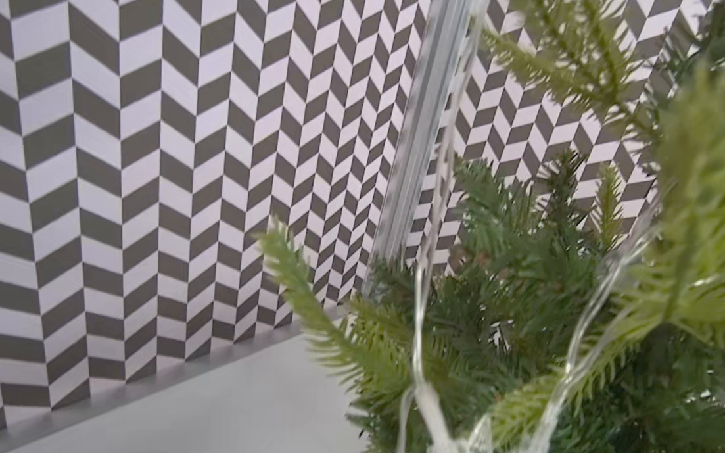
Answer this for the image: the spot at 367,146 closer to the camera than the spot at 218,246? No.
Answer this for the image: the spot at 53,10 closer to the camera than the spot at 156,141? Yes.
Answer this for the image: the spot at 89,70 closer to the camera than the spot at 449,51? Yes.
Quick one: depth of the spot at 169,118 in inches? 14.1 in or so.
